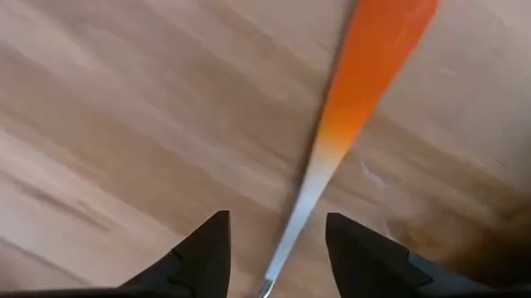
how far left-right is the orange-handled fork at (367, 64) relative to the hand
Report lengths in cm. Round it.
Right by 2 cm
